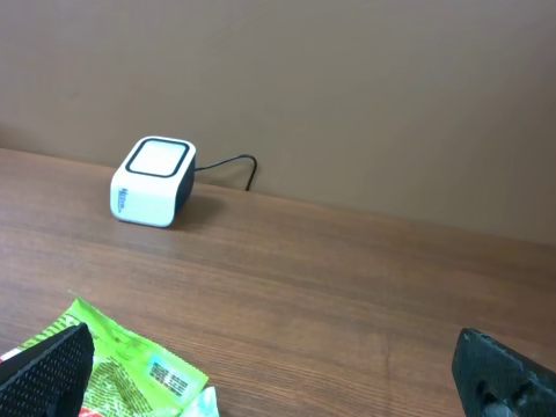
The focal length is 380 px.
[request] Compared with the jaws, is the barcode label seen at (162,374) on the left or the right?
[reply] left
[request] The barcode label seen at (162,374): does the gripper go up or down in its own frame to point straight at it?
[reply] down
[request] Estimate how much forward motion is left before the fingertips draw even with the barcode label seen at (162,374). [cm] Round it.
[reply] 12
